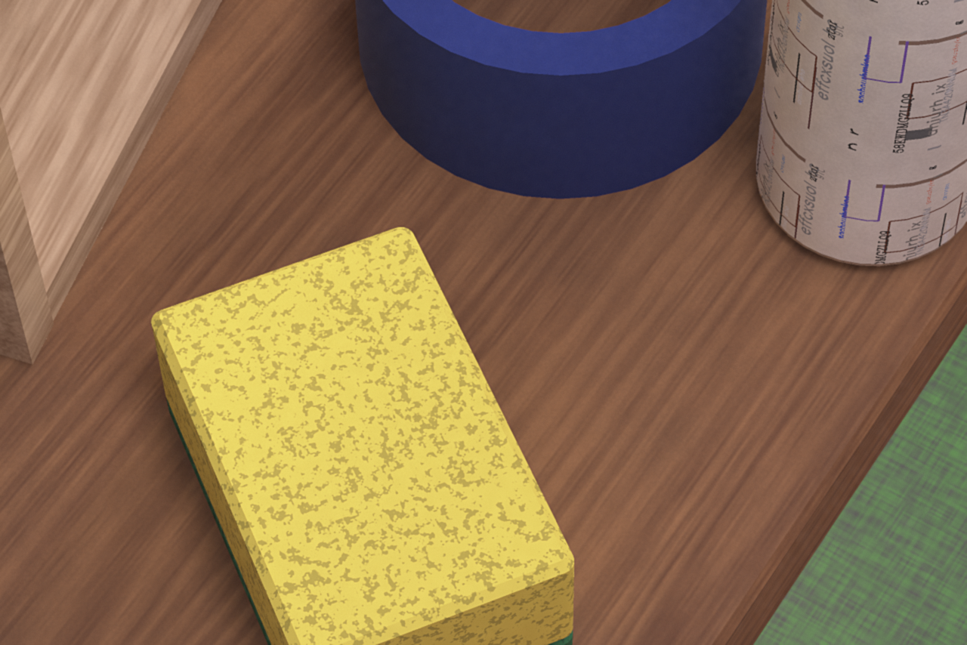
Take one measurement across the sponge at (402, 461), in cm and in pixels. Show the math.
Physical span ~ 6.8 cm
Edge pixels: (223, 538), (505, 418)
Span in pixels = sqrt((505 - 223)**2 + (538 - 418)**2) = 306 px
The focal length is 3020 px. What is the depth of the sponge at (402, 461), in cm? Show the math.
Distance from the camera = focal length * physical span / span in pixels = 3020 * 6.8 / 306 = 67.1 cm
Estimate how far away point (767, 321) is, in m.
0.703
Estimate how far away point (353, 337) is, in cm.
65.5
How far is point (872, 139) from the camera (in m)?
0.665
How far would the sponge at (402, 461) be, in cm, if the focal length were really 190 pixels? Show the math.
Distance from the camera = focal length * physical span / span in pixels = 190 * 6.8 / 306 = 4.2 cm
